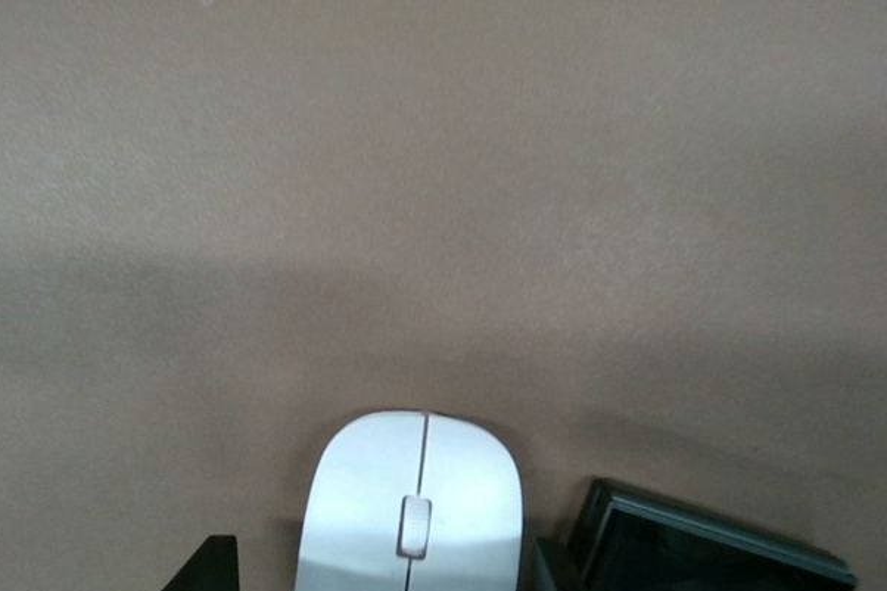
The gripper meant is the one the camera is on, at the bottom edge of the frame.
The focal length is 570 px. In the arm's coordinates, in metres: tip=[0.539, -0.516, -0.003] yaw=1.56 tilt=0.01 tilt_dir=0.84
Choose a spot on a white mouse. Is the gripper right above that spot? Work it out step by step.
White mouse: at (407, 562)
Where the gripper would land: (384, 576)
Error right in the picture ≈ 0.008 m
Error up in the picture ≈ 0.016 m
Picture right, in the arm's axes = (cos(yaw), sin(yaw)) = (cos(1.56), sin(1.56)) = (0.011, 1.000)
Picture up, in the arm's axes = (-sin(yaw), cos(yaw)) = (-1.000, 0.011)
Move = error right · picture right + error up · picture up = 0.008 · (0.011, 1.000) + 0.016 · (-1.000, 0.011) = (-0.016, 0.008) m
Goal = tip + move = (0.539, -0.516) + (-0.016, 0.008) = (0.523, -0.508) m
Length of the move = √((-0.016)² + 0.008²) = 0.018 m
Lined up (within 0.02 m)? 0.018 < 0.02, so yes
